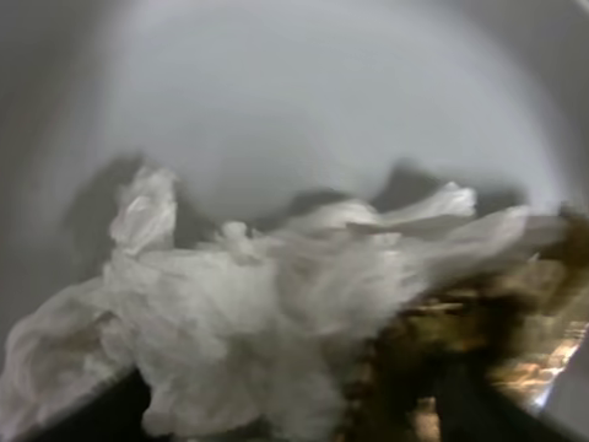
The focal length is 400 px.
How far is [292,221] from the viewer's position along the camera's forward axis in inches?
3.75

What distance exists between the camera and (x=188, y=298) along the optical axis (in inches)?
3.35

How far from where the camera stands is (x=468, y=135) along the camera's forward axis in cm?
9.4

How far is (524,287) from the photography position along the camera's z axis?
0.286 feet

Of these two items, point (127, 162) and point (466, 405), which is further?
point (127, 162)

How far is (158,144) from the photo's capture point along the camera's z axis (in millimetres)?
102

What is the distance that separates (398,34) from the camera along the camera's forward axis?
9.1 cm

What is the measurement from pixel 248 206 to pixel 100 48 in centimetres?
5.1

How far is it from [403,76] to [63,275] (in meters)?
0.103

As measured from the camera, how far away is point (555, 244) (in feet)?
0.295

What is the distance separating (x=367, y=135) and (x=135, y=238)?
0.061 meters

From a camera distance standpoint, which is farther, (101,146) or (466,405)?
(101,146)

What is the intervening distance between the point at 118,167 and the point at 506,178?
3.83 inches

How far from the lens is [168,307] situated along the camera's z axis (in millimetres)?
85

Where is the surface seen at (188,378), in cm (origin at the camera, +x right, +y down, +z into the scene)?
(-2.2, 3.2, 8.2)

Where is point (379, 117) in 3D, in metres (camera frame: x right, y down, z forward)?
(0.021, -0.025, 0.096)

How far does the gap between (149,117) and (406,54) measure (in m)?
0.064

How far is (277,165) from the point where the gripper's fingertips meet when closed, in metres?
0.049

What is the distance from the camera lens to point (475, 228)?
8.8 centimetres

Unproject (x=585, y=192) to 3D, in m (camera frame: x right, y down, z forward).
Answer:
(0.068, -0.007, 0.091)

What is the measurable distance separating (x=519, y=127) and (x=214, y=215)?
0.077m

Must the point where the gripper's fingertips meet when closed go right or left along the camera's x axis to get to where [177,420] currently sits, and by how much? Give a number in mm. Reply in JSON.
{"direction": "left", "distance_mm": 26}

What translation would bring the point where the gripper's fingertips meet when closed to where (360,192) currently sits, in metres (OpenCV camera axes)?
(0.015, -0.042, 0.004)
